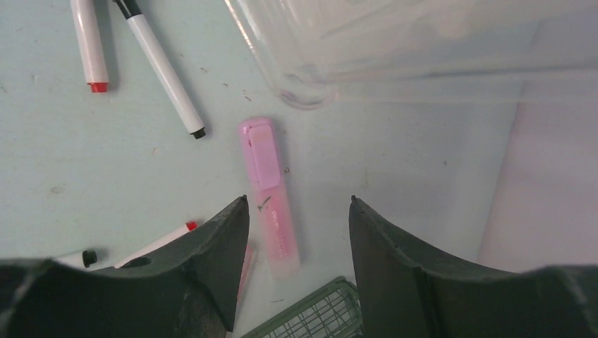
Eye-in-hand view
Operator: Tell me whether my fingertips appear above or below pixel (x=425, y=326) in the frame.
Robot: In the frame, the fingertips are above pixel (x=425, y=326).
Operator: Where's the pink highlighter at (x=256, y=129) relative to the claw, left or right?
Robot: Looks like left.
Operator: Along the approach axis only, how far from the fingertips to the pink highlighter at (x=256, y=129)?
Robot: Approx. 56 mm.
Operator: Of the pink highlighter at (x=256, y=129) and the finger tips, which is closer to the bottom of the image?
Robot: The finger tips are closer to the bottom edge than the pink highlighter at (x=256, y=129).
